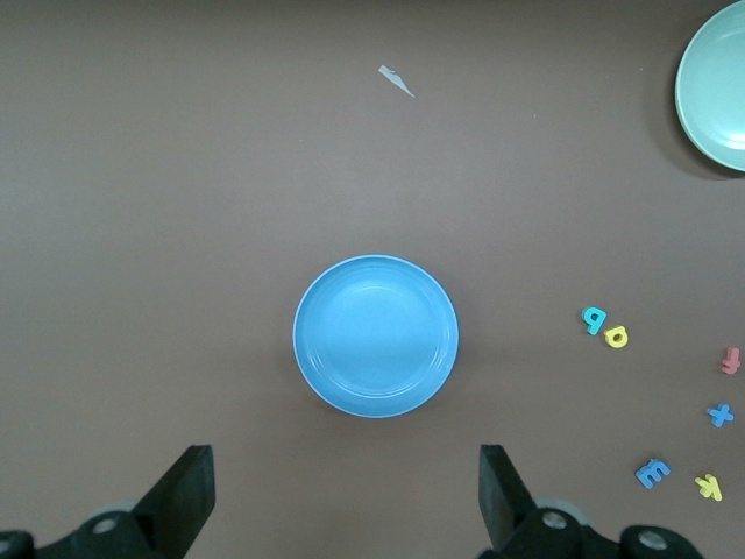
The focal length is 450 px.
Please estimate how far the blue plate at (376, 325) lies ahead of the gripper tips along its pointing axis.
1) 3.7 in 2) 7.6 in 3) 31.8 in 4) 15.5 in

4

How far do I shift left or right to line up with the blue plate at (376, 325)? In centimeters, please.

1.0 cm right

